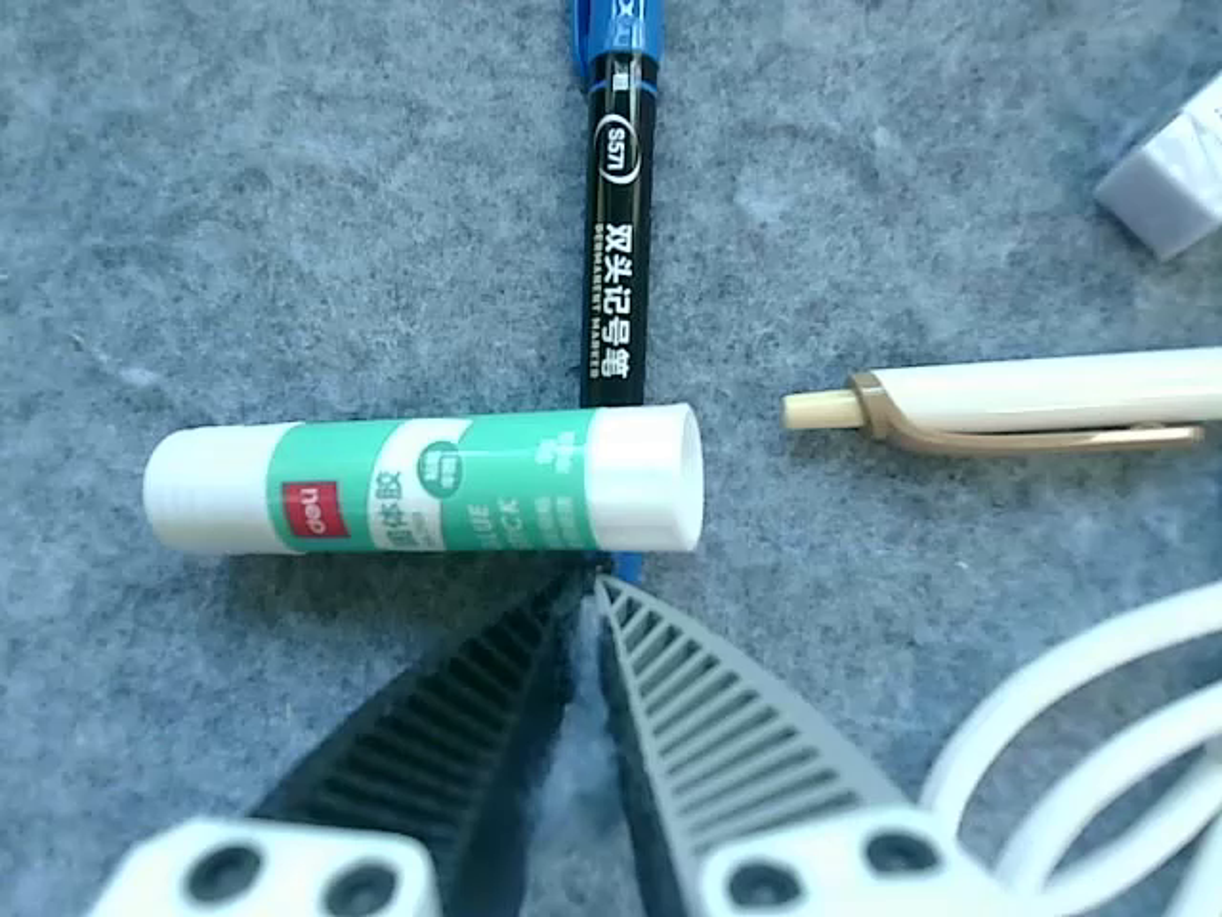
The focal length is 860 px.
Q: Would the blue cap at [613, 33] have to move rightward in the image to sit directly above or below the white eraser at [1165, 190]?
A: Yes
Q: Which appears later when sweeping across the photo from right to left, the white eraser or the blue cap at [613, 33]?
A: The blue cap
